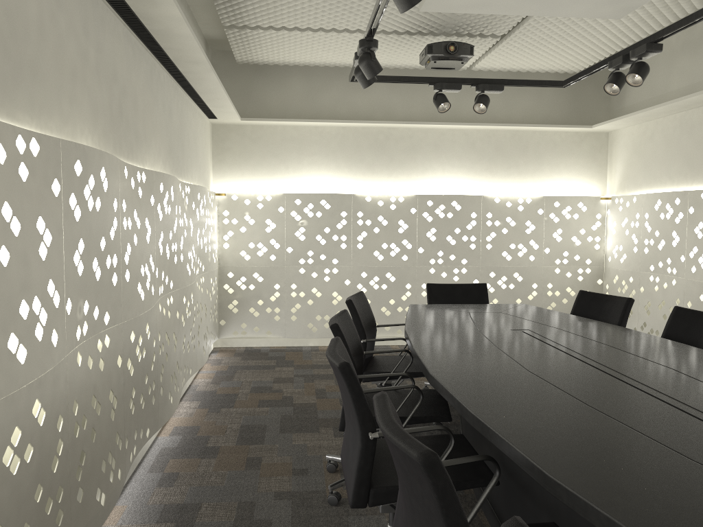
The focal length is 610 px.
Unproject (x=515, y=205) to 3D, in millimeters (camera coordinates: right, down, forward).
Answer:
(1510, -535, 5616)

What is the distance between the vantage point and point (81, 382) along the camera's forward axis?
6.57 ft

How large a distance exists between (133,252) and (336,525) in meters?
1.39

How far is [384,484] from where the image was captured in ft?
6.07

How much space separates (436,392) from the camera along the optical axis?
2.80 meters

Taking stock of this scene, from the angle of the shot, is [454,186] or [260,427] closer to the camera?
[260,427]

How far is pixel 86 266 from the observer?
203 centimetres

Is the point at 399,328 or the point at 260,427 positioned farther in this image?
the point at 399,328

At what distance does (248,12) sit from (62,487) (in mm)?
3074

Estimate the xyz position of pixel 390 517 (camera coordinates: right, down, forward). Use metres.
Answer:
(0.13, 0.85, 2.04)

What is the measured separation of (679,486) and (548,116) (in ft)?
16.4

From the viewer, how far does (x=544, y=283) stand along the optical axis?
5.68 metres

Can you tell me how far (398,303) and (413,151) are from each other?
1412 millimetres

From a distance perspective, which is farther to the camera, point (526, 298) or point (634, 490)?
point (526, 298)

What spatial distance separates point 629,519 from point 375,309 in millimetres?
4497

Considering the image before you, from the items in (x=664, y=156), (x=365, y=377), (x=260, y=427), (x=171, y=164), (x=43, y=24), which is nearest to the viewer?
(x=43, y=24)

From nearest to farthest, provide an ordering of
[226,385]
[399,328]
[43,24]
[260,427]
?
1. [43,24]
2. [260,427]
3. [226,385]
4. [399,328]

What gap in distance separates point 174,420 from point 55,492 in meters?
1.82

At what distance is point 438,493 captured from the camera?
1.10 metres

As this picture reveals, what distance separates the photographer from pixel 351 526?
7.68 feet

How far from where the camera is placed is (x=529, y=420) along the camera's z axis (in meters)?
1.59

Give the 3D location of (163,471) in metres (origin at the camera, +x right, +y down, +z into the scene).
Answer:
(-0.88, 0.97, 2.84)

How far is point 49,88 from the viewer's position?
1.86m
